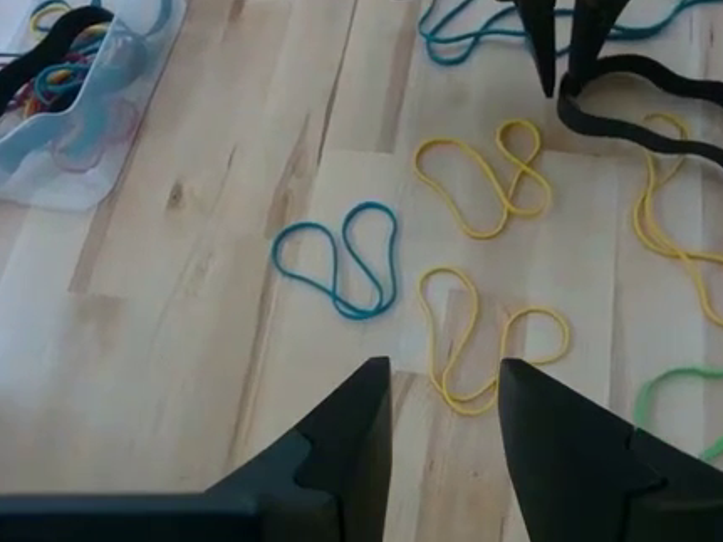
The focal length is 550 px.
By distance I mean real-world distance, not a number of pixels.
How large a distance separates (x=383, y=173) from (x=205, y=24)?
17.3cm

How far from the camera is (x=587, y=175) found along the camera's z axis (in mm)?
305

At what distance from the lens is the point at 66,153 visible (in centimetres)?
32.5

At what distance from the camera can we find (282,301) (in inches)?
11.97

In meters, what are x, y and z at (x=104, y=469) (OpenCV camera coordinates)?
(-0.133, 0.103, 0.286)

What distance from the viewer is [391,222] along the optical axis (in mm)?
312

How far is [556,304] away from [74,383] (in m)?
0.27

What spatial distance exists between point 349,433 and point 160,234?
28.6 cm

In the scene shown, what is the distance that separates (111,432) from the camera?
0.29m

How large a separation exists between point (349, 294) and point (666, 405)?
17.2cm

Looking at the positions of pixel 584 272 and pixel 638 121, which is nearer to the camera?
pixel 584 272

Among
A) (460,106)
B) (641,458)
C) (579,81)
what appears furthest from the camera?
(460,106)

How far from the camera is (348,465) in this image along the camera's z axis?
0.210 ft

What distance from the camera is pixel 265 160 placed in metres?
0.34

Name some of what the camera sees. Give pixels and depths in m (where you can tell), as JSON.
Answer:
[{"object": "bin", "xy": [32, 96], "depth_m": 0.358}, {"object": "blue band", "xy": [329, 269]}, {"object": "yellow band", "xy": [505, 329]}]

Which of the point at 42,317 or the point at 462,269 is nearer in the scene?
the point at 462,269

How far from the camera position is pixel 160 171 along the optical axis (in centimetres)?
34.5

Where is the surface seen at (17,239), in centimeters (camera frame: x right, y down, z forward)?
(-20.8, -1.9, 34.2)
